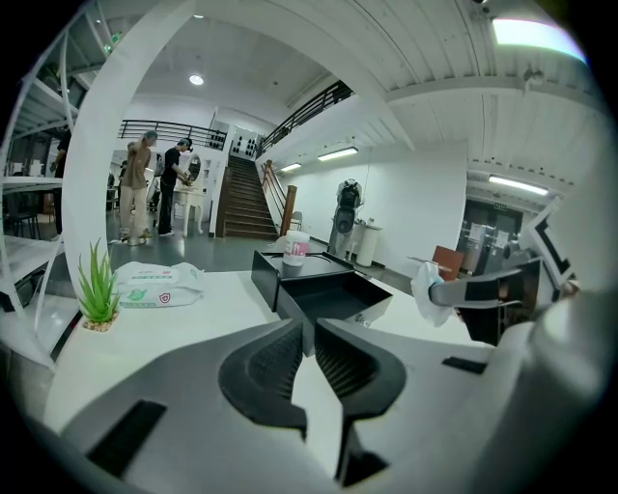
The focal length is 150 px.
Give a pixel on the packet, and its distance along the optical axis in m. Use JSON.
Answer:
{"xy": [425, 290], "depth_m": 0.144}

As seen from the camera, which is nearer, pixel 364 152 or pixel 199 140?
pixel 364 152

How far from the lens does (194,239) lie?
2.185 metres

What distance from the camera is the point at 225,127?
3.863 meters

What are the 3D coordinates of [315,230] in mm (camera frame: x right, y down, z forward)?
(203, -492, 4160)

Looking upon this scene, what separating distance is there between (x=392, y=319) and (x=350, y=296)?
12.4cm

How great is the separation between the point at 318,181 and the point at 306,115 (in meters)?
1.873

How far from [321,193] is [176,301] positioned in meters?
4.160

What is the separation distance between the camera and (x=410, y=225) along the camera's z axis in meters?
2.322

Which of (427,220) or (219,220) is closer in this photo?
(427,220)

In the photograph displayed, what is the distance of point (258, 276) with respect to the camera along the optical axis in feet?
1.089

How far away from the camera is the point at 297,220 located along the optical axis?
14.852 feet

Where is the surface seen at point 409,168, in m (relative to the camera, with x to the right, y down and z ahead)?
(1.943, -1.511, 2.258)

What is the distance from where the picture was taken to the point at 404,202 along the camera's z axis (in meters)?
2.400

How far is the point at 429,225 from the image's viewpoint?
2.075 meters

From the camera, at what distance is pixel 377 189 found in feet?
9.187

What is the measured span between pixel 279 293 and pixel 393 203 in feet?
9.918

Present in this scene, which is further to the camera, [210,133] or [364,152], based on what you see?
[210,133]
